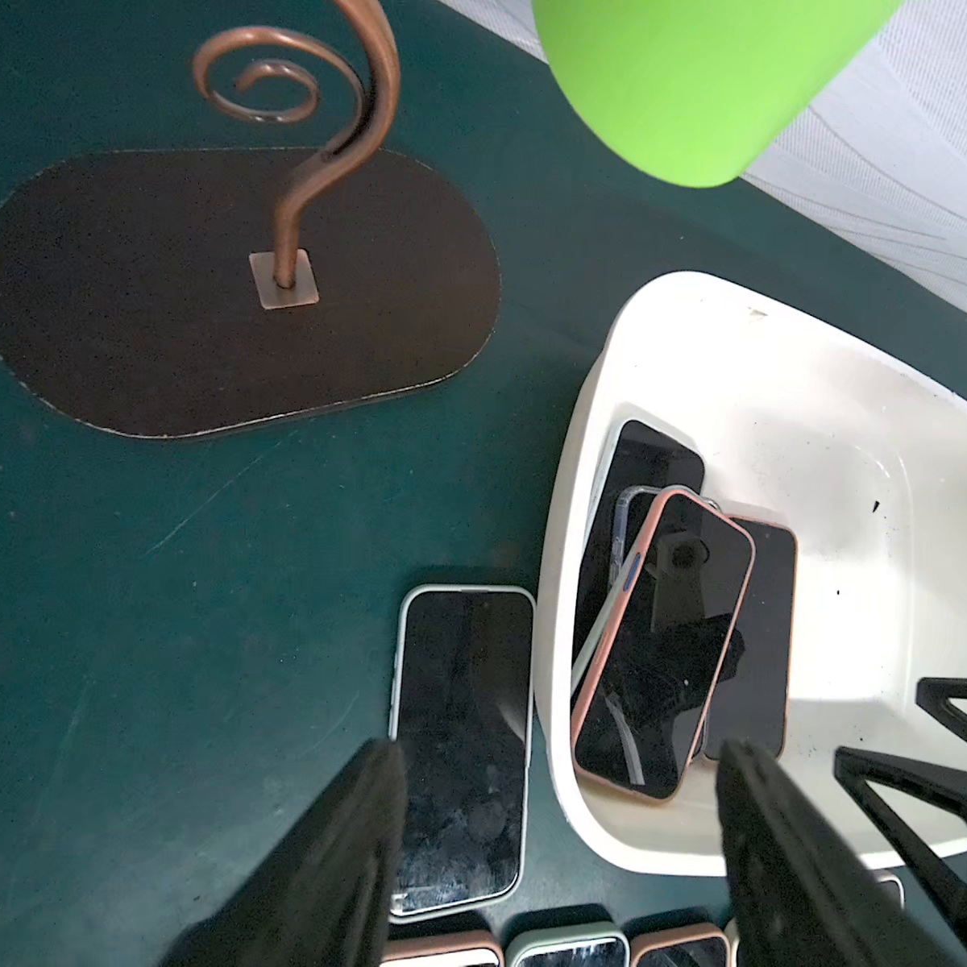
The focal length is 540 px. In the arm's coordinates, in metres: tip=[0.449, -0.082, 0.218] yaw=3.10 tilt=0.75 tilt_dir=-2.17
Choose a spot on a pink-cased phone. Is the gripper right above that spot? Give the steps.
Pink-cased phone: at (676, 491)
Where the gripper would land: (391, 631)
Gap right in the picture ~ 0.144 m
Gap up in the picture ~ 0.068 m
Picture right, in the arm's axes = (cos(yaw), sin(yaw)) = (cos(3.10), sin(3.10)) = (-0.999, 0.042)
Picture up, in the arm's axes = (-sin(yaw), cos(yaw)) = (-0.042, -0.999)
Move = gap right * picture right + gap up * picture up = 0.144 * (-0.999, 0.042) + 0.068 * (-0.042, -0.999) = (-0.147, -0.062) m
New position = tip + move = (0.449, -0.082) + (-0.147, -0.062) = (0.302, -0.144) m
Length of the move = sqrt((-0.147)**2 + (-0.062)**2) = 0.160 m
Lined up (within 0.02 m)? 0.160 >= 0.02, so no
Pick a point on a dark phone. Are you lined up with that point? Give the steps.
Dark phone: at (745, 716)
Where the gripper would land: (391, 631)
Gap right in the picture ~ 0.222 m
Gap up in the picture ~ -0.062 m
Picture right, in the arm's axes = (cos(yaw), sin(yaw)) = (cos(3.10), sin(3.10)) = (-0.999, 0.042)
Picture up, in the arm's axes = (-sin(yaw), cos(yaw)) = (-0.042, -0.999)
Move = gap right * picture right + gap up * picture up = 0.222 * (-0.999, 0.042) + (-0.062) * (-0.042, -0.999) = (-0.219, 0.071) m
New position = tip + move = (0.449, -0.082) + (-0.219, 0.071) = (0.230, -0.011) m
Length of the move = sqrt((-0.219)**2 + 0.071**2) = 0.230 m
Lined up (within 0.02 m)? 0.230 >= 0.02, so no
